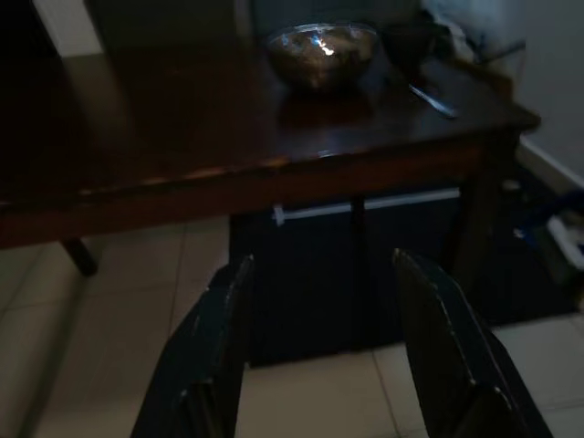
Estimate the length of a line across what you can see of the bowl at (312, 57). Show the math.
Physical size ~ 14.7 cm
Edges: (268, 57), (371, 57)
Size in the image = 371 - 268 = 103 px
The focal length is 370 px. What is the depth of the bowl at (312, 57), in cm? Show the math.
Depth = focal length * physical size / size in the image = 370 * 14.7 / 103 = 52.8 cm
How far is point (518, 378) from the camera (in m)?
0.067
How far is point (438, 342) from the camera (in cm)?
7.9
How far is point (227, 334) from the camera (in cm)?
7.5
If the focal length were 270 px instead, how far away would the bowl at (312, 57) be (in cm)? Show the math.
Depth = focal length * physical size / size in the image = 270 * 14.7 / 103 = 38.5 cm
